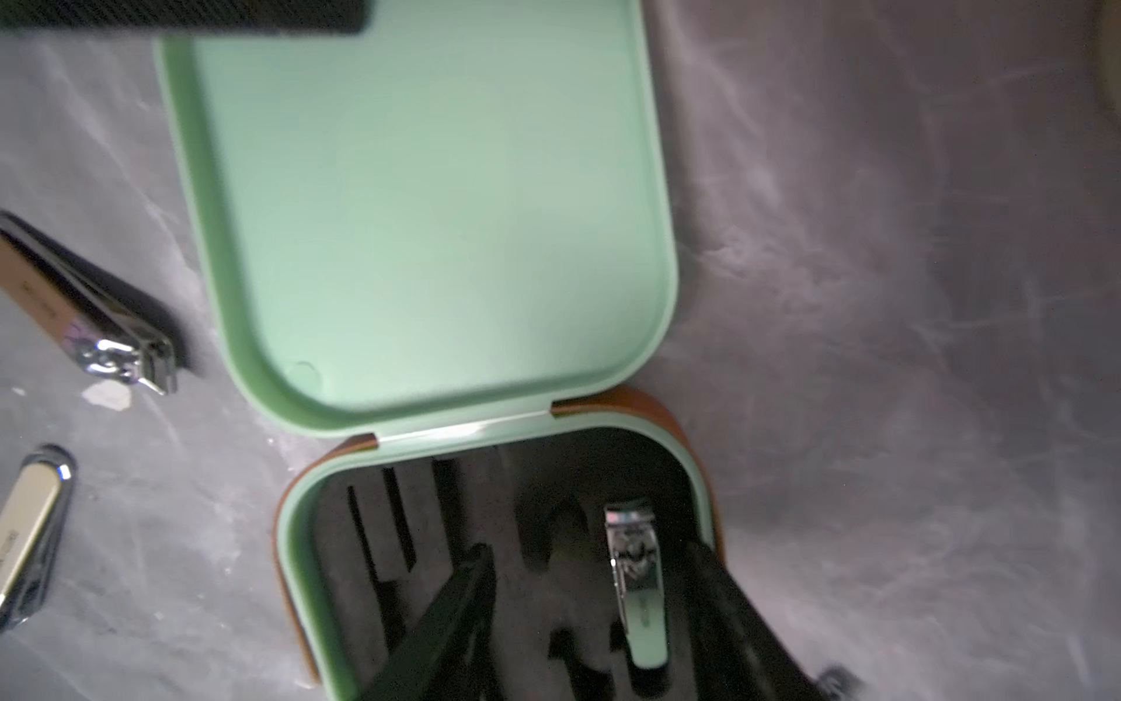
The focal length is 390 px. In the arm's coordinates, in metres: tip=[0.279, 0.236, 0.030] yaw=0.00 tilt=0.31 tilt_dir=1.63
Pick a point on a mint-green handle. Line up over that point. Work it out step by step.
Mint-green handle: pixel (637, 596)
Spot straight below the gripper: (571, 547)
Gap right in the picture: about 0.018 m
Gap up in the picture: about -0.013 m
Picture right, in the arm's axes = (cos(yaw), sin(yaw)) = (cos(0.00), sin(0.00)) = (1.000, 0.000)
Picture up, in the arm's axes = (-sin(yaw), cos(yaw)) = (0.000, 1.000)
Move = gap right * picture right + gap up * picture up = 0.018 * (1.000, 0.000) + (-0.013) * (0.000, 1.000) = (0.018, -0.013) m
Goal = tip + move = (0.279, 0.236) + (0.018, -0.013) = (0.297, 0.223) m
Length of the move = sqrt(0.018^2 + (-0.013)^2) = 0.022 m
Lined up already (within 0.02 m)? 0.022 >= 0.02, so no
